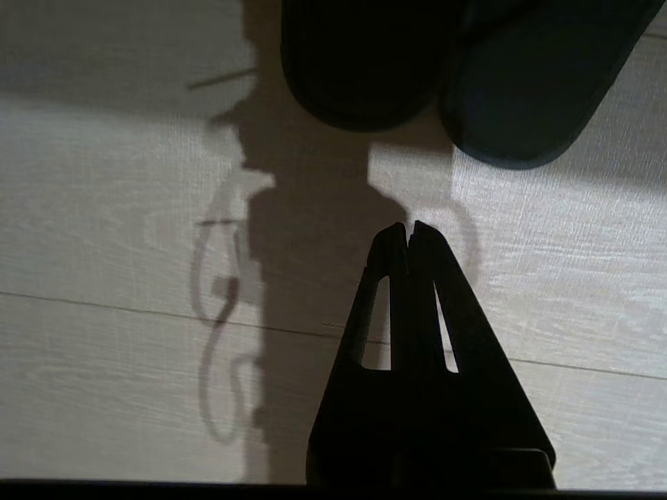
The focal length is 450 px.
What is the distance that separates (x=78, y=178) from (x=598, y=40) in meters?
0.283

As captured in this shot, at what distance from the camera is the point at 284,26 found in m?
0.215

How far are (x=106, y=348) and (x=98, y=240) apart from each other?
0.077m

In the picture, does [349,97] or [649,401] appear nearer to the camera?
[349,97]

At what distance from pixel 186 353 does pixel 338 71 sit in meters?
0.205

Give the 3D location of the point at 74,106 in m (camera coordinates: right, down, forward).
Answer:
(-0.139, -0.077, 0.254)

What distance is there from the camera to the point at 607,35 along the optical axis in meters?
0.201

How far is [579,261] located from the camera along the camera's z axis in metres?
0.255

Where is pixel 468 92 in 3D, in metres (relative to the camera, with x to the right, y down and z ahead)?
(0.066, -0.077, 0.215)

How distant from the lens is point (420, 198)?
0.825 feet

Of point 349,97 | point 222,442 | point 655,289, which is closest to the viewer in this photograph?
point 349,97

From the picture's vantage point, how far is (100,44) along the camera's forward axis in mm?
241

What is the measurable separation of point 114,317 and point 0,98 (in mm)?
138

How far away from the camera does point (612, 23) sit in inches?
7.87

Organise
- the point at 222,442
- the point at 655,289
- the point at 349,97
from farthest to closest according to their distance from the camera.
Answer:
the point at 222,442, the point at 655,289, the point at 349,97

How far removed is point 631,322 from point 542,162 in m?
0.126

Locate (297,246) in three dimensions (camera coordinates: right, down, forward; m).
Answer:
(-0.020, -0.002, 0.270)

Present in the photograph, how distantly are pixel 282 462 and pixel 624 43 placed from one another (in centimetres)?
33.6

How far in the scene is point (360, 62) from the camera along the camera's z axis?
211mm

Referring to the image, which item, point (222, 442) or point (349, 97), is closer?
point (349, 97)

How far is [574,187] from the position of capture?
0.240 m

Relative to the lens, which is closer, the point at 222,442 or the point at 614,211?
the point at 614,211

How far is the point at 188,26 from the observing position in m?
0.233
